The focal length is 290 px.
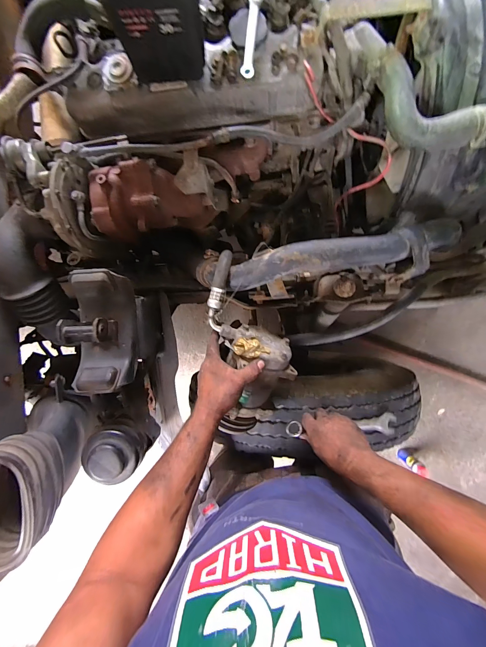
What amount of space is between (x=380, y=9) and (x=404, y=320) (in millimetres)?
1117

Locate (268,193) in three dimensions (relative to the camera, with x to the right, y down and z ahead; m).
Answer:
(0.061, -0.315, 0.691)

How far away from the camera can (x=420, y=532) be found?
386 mm

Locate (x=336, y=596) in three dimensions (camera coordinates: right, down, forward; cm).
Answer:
(7.3, 21.5, 22.5)

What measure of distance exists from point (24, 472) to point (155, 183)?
48.3 centimetres

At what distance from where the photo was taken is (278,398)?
0.66 m

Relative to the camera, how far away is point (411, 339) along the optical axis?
50.54 inches

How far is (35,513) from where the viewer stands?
406 mm

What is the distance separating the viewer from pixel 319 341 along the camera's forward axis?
2.044ft

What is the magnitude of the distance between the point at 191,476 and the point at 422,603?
29.1cm

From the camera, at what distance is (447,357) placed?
4.299 ft

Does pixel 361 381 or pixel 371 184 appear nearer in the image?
pixel 371 184

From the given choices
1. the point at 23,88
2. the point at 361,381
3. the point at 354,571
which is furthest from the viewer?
the point at 361,381

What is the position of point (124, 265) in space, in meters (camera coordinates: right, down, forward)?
(-0.317, -0.156, 0.763)

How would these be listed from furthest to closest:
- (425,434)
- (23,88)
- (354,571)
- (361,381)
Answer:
(425,434)
(361,381)
(23,88)
(354,571)

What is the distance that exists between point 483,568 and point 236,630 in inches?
11.82

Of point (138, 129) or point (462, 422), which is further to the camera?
point (462, 422)

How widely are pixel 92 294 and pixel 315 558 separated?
46.8 cm

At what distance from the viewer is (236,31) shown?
0.43 m

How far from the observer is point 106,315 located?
500mm

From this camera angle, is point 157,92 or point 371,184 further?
point 371,184

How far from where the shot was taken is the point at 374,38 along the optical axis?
0.43 m

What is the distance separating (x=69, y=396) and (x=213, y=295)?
418 mm
